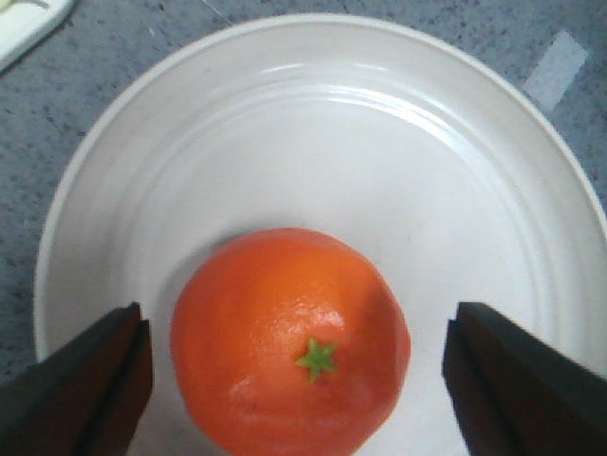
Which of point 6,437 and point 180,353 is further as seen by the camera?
point 180,353

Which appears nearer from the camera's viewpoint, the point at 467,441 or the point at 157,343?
the point at 467,441

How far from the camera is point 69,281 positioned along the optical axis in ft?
0.565

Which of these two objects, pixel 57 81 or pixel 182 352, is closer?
pixel 182 352

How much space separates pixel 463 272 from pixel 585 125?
0.093 meters

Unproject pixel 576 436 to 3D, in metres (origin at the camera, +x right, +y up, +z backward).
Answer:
(0.035, -0.027, -0.072)

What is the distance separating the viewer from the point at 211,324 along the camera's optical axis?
0.474 feet

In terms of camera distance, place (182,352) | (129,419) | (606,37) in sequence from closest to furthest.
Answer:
(129,419), (182,352), (606,37)

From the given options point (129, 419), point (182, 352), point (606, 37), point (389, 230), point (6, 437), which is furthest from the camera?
point (606, 37)

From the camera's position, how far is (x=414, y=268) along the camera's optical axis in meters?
0.215

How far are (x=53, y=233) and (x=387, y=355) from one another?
4.07 inches

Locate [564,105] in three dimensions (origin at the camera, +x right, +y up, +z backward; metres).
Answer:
(0.117, 0.055, -0.247)

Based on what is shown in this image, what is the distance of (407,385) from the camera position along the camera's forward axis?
0.204 m

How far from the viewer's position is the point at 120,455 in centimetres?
10.1

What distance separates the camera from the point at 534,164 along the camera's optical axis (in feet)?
0.704

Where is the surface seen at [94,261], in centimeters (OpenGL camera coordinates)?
(-7.0, -1.1, -18.4)

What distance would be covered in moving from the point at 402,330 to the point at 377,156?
0.084 m

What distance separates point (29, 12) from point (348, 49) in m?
0.117

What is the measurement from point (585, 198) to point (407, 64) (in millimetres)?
83

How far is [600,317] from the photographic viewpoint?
8.00 inches

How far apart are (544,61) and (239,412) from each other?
0.207 metres

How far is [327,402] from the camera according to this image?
14.2 cm

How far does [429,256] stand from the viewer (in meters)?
0.217
